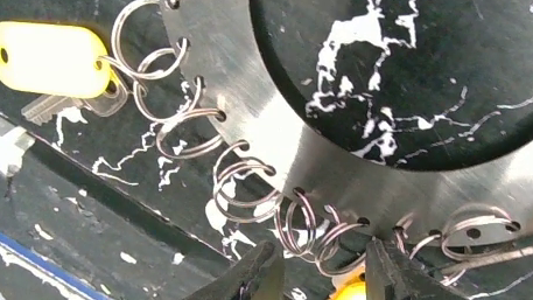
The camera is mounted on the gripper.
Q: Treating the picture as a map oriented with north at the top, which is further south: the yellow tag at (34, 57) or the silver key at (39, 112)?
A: The silver key
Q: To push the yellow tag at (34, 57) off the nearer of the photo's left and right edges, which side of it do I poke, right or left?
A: Right
